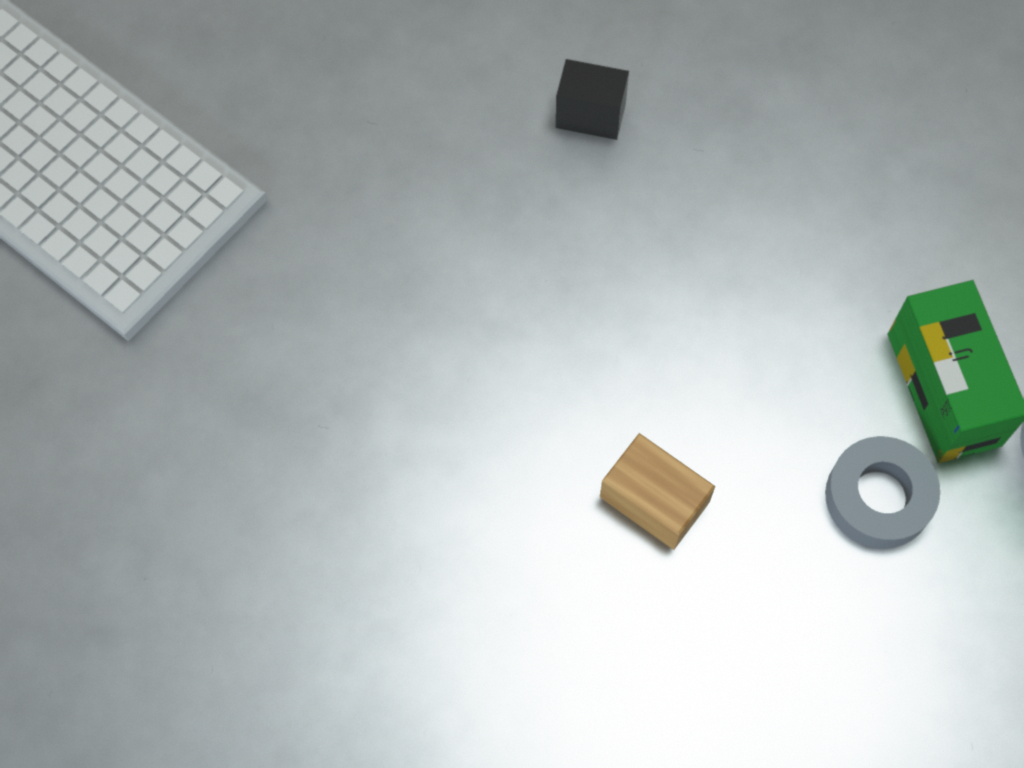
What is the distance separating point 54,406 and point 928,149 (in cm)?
58.9

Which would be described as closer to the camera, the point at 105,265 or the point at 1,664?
the point at 1,664

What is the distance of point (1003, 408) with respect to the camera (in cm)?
88.0

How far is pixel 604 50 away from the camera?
1.043m

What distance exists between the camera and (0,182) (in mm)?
994

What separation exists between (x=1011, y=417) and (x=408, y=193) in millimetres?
403

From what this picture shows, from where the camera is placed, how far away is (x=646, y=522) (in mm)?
900

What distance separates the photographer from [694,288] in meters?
0.974

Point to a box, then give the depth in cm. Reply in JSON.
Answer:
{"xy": [956, 371], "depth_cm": 88.9}

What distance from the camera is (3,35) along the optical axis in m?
1.034

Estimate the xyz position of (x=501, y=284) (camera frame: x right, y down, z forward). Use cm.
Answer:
(-0.7, -6.4, 97.7)

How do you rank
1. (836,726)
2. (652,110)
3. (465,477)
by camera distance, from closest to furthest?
(836,726)
(465,477)
(652,110)

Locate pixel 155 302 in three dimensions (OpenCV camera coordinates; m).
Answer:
(-0.225, -0.051, 0.962)

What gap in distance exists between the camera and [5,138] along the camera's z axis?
3.290 ft

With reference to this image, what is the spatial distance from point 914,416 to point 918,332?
0.062m

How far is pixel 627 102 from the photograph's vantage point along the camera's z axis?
102.7 cm

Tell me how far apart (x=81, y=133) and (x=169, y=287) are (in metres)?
0.131
